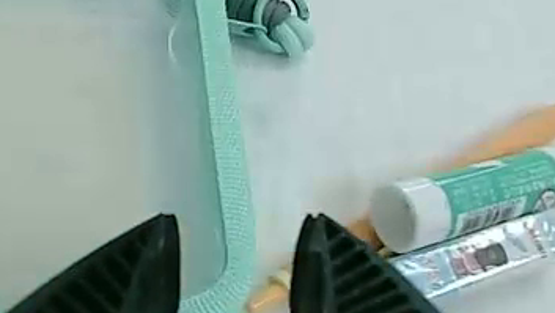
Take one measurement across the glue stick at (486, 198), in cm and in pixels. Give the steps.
Actual size ~ 1.8 cm
Opposite edges: (476, 165), (494, 223)
Size in the image = sqrt((494 - 476)**2 + (223 - 165)**2) = 61 px
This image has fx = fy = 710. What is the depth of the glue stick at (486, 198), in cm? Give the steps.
Depth = focal length * actual size / size in the image = 710 * 1.8 / 61 = 21.0 cm
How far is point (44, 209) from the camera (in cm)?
20.6
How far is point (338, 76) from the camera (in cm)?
25.3
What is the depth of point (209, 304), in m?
0.19
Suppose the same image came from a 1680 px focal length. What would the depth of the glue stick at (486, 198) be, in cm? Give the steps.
Depth = focal length * actual size / size in the image = 1680 * 1.8 / 61 = 49.6 cm
